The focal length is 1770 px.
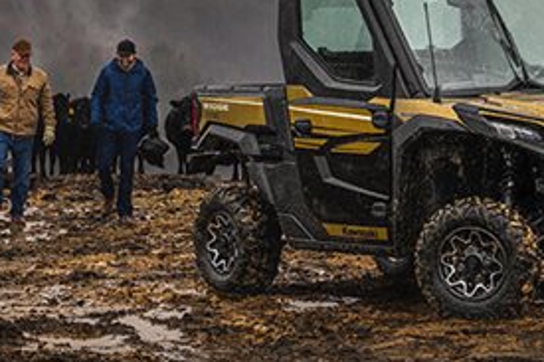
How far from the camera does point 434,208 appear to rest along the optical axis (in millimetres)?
13514

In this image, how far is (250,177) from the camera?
14.7 meters

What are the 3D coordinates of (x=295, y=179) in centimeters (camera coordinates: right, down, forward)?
(19, -2, 1417)

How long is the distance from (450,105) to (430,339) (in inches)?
72.7

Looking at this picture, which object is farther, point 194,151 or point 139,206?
point 139,206

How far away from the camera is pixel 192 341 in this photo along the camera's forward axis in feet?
40.6

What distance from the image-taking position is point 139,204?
79.5 ft

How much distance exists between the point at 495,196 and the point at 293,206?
1674 mm

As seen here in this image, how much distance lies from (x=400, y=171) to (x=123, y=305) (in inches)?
99.5

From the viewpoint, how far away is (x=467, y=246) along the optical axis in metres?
12.9

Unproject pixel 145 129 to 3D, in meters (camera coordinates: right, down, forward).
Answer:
(-1.47, -0.60, 20.47)

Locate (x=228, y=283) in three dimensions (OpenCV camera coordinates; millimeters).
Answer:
(-359, 846, 14604)

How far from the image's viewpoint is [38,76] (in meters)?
20.2

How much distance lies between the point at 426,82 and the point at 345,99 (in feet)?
2.42

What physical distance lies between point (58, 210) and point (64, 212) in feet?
1.23

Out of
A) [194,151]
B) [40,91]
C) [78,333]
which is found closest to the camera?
[78,333]

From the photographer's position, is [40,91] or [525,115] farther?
[40,91]

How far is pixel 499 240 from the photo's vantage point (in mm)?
12686

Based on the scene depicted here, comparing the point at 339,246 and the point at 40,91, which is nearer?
the point at 339,246

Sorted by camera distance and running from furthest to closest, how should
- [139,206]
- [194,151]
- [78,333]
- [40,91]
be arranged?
[139,206] → [40,91] → [194,151] → [78,333]

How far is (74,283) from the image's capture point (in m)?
15.6

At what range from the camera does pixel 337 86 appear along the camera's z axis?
13.9m

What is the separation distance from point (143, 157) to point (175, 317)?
550 cm
